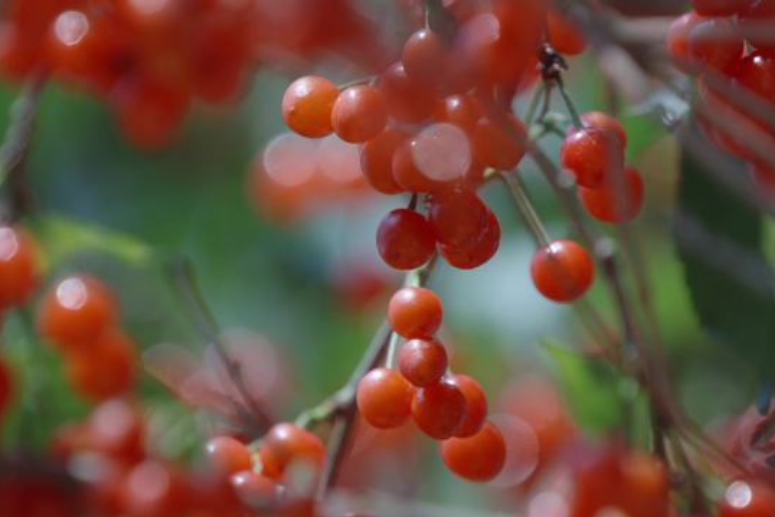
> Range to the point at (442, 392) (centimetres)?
25.5 centimetres
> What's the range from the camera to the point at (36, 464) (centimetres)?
32.5 centimetres
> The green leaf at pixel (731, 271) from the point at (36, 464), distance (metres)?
0.100 metres
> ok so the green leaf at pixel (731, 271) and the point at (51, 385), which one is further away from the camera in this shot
The point at (51, 385)
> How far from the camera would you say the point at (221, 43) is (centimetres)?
35.1 centimetres
